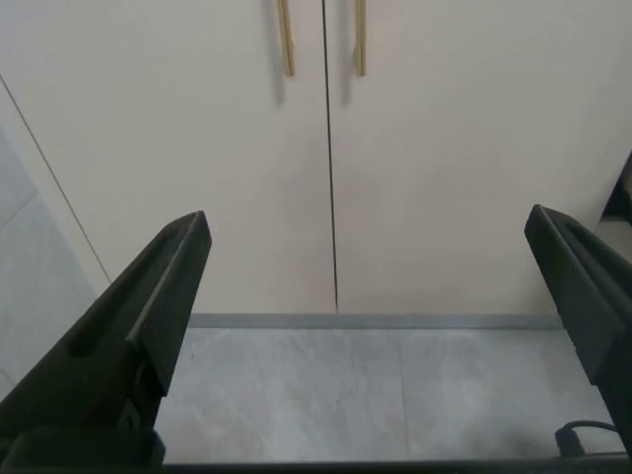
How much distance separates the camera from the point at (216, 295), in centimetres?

76.3

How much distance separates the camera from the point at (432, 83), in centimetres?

50.0

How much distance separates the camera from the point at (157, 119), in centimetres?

55.5

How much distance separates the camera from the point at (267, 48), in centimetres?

48.9

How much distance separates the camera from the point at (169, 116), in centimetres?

55.1

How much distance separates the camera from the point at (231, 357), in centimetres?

84.4

